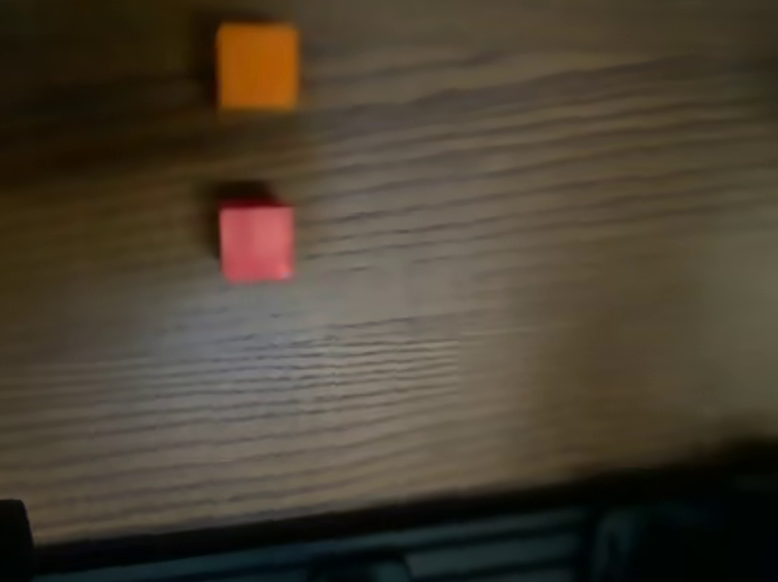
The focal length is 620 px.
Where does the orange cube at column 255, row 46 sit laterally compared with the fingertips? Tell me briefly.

Estimate: 3.1 centimetres left.

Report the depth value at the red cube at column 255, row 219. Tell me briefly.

About 21.9 centimetres from the camera.

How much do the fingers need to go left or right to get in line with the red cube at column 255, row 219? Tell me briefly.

Approximately 3.2 centimetres left.

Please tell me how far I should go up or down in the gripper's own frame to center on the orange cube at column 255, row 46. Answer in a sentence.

You'd move 6.3 centimetres up.

